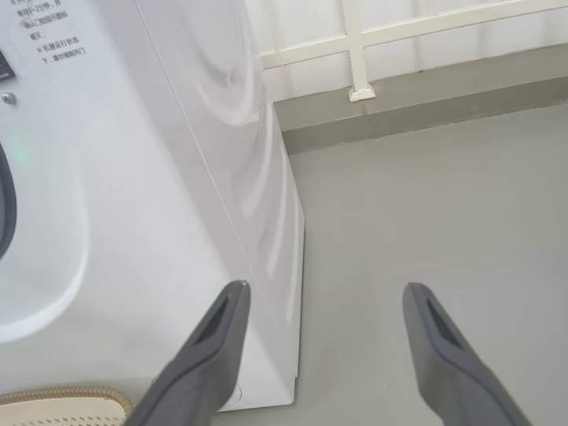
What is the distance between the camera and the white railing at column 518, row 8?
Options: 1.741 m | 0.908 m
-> 0.908 m
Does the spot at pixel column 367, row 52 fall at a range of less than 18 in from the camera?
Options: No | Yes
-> No
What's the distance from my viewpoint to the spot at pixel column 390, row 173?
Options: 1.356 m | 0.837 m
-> 0.837 m
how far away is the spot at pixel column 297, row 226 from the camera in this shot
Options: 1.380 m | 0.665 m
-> 0.665 m
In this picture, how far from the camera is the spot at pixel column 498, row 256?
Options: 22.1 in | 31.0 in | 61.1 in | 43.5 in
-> 22.1 in
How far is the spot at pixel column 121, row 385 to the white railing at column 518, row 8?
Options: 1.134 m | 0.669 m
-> 1.134 m
